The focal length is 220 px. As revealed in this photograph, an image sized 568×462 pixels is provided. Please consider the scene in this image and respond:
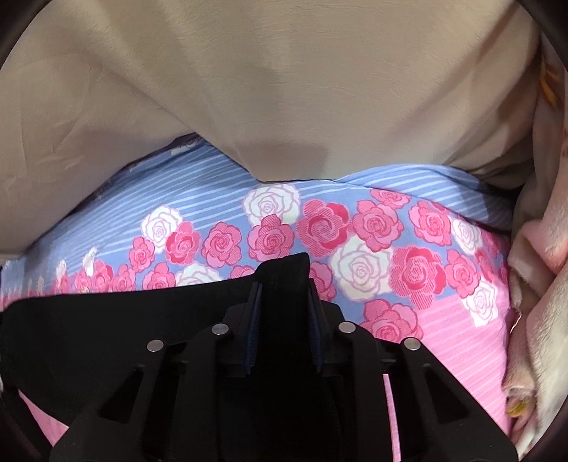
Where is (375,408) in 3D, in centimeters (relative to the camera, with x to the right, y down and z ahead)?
(2.4, 4.6, 3.9)

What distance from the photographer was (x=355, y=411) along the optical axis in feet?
0.13

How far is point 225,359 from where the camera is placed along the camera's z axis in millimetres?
64

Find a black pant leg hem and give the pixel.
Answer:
[284, 277]

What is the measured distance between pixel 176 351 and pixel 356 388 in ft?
0.20

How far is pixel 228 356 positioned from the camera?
66 millimetres

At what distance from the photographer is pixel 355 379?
5.1 centimetres

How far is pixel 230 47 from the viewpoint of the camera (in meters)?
0.10

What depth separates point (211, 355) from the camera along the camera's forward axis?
6.1 cm

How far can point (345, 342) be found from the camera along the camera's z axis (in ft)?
0.23

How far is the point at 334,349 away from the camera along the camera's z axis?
0.225ft

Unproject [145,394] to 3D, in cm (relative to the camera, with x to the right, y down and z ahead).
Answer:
(-3.9, 4.6, 4.0)

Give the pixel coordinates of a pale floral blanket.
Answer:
(539, 267)
